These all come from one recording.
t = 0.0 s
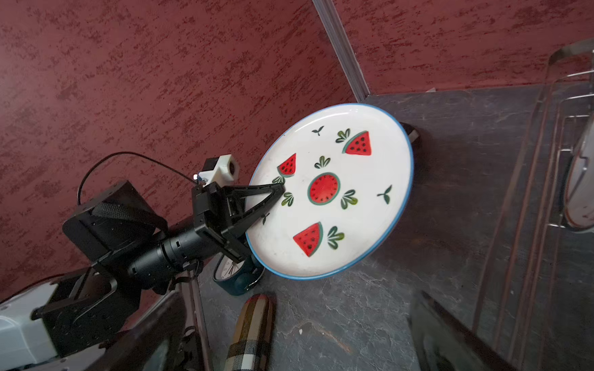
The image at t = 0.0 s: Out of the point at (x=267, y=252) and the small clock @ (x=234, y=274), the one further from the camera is the small clock @ (x=234, y=274).
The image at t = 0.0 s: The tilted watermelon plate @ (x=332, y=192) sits 0.25 m from the camera.
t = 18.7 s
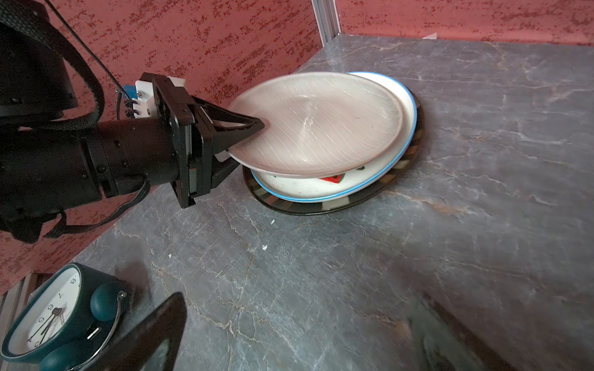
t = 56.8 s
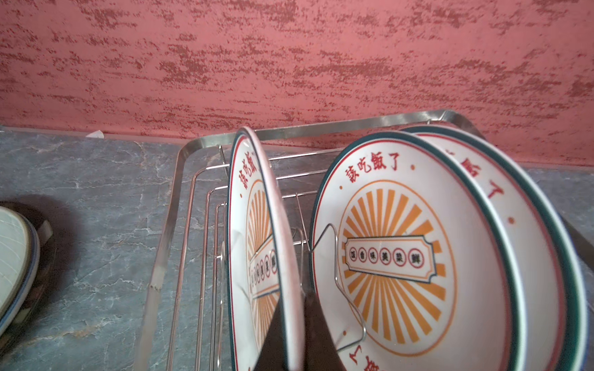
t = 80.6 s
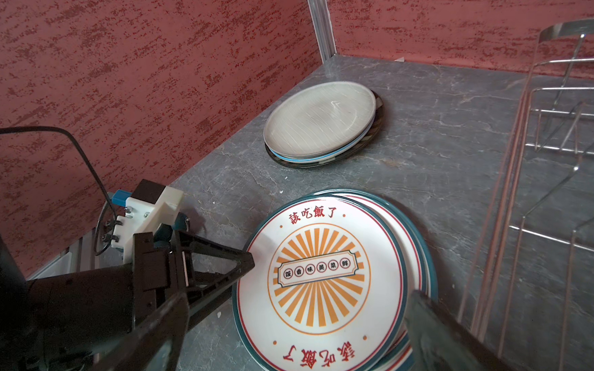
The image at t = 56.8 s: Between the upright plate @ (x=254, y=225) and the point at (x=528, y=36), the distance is 0.35 m.
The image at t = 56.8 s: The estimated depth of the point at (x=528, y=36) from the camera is 0.25 m.
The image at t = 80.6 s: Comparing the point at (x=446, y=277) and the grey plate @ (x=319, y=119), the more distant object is the grey plate @ (x=319, y=119).
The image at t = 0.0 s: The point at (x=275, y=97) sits 0.64 m from the camera.
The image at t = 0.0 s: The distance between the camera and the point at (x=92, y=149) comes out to 0.47 m.
